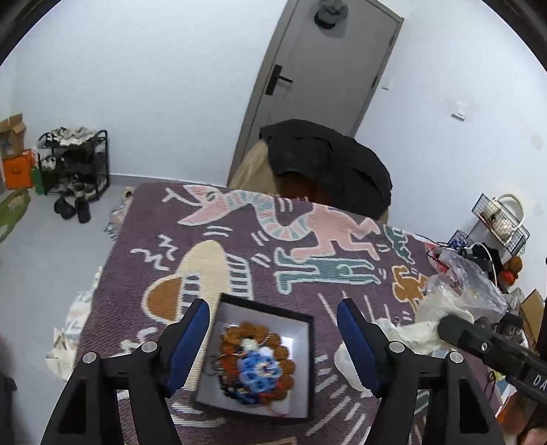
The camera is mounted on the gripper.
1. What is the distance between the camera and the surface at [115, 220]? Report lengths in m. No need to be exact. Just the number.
0.35
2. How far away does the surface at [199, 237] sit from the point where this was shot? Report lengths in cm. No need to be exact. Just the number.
35
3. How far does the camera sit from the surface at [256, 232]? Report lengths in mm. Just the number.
402
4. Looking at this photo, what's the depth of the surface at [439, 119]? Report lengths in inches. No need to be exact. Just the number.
36
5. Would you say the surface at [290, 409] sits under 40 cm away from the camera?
Yep
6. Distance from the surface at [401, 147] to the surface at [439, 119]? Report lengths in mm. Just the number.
338
